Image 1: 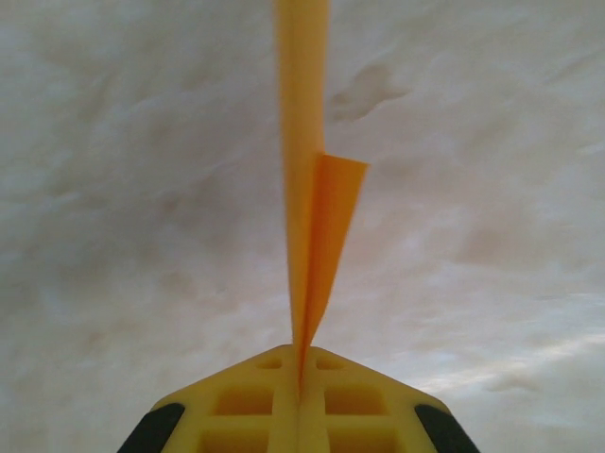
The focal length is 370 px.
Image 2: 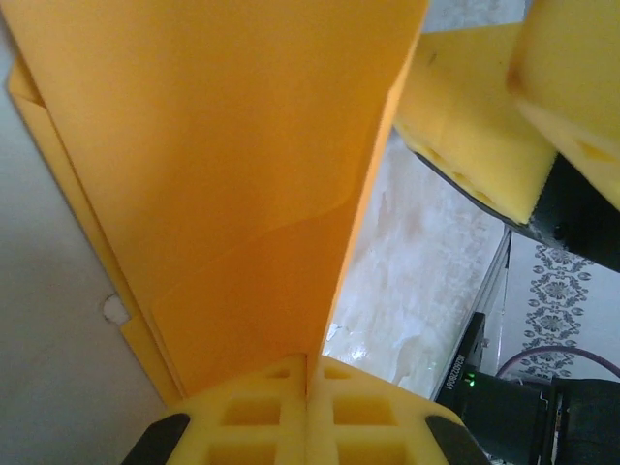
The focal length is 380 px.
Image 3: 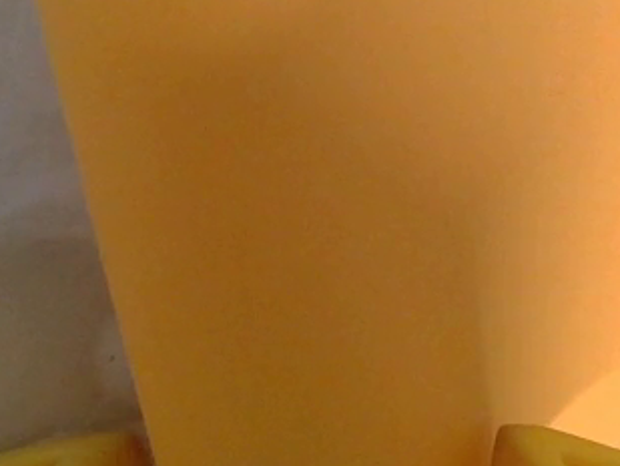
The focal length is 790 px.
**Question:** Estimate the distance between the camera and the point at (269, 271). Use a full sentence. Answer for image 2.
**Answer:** As far as I can tell, the point at (269, 271) is 88mm from the camera.

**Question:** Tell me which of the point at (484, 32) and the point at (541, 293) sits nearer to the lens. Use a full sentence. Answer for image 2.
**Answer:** Weighing the point at (484, 32) against the point at (541, 293) for camera distance, the nearer is the point at (484, 32).

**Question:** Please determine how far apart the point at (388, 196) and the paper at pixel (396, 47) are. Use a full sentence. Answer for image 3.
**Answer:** The distance of the point at (388, 196) from the paper at pixel (396, 47) is about 16mm.

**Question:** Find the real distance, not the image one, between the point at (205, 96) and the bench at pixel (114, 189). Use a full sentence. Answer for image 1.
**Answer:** Between the point at (205, 96) and the bench at pixel (114, 189), the distance is 93mm.

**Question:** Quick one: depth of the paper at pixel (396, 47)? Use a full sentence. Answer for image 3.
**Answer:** Along the camera's viewing axis, the paper at pixel (396, 47) is 82mm out.

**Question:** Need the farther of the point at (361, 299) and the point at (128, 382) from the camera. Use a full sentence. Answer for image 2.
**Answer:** Depth comparison of the point at (361, 299) and the point at (128, 382): the farther is the point at (361, 299).

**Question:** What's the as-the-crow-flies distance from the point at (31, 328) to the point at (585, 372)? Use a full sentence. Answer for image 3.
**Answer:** A straight line from the point at (31, 328) to the point at (585, 372) would be 70mm long.

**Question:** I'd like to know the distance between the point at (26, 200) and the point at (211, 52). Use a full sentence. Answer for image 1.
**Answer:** The distance from the point at (26, 200) to the point at (211, 52) is 180mm.

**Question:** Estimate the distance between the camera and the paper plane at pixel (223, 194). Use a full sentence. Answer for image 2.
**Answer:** From the lens, the paper plane at pixel (223, 194) is about 77mm away.

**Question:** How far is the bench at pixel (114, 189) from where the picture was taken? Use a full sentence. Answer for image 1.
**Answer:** The picture puts the bench at pixel (114, 189) at a depth of 264mm.

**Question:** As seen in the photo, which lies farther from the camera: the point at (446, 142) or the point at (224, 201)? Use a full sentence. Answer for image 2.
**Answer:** Between the point at (446, 142) and the point at (224, 201), the more distant from the lens is the point at (446, 142).

